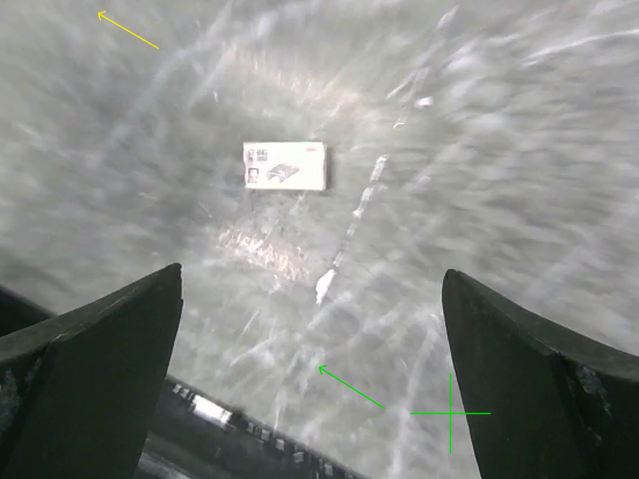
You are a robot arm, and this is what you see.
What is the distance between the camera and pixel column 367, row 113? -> 30.1 cm.
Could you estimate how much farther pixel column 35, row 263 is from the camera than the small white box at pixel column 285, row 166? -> 5.8 cm.
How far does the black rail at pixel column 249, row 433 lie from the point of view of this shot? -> 34.0 cm.
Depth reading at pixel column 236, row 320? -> 33.3 cm.
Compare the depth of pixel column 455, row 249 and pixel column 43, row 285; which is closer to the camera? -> Pixel column 455, row 249.
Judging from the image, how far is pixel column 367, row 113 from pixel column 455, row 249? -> 10.8 cm.
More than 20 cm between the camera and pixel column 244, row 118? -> Yep.
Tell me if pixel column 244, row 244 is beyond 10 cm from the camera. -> Yep.
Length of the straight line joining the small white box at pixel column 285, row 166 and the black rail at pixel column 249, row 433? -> 19.7 cm.
